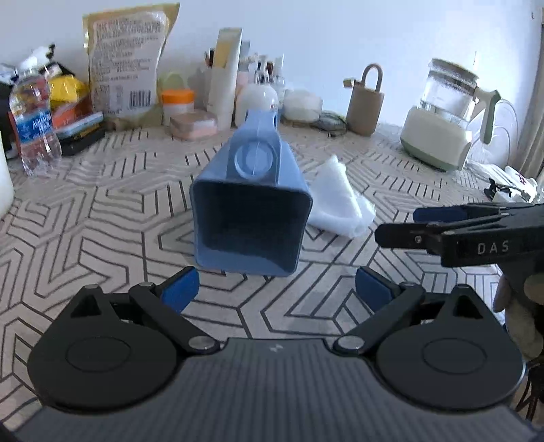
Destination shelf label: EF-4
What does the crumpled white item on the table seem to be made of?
It seems to be made of soft paper or cloth.
I'd like the distance from the camera to the spot at (102, 217). Spell it out.
one hundred ninety-seven millimetres
i need the depth for the tall printed pouch at (126, 61)
Spell it out.
three hundred ten millimetres
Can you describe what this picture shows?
A patterned tabletop holds a blue block-like object and a crumpled white wipe, with a tall pouch, bottles and other containers behind them and black gripper parts in the foreground.
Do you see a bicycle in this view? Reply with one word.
No
Is the spot at (365, 108) further away from the camera than pixel (421, 64)? Yes or no?
no
What's the depth to pixel (176, 114)? Spell it out.
three hundred eighty-two millimetres
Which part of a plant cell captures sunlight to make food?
The chloroplast
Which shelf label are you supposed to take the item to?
The item should go to shelf EF-4.
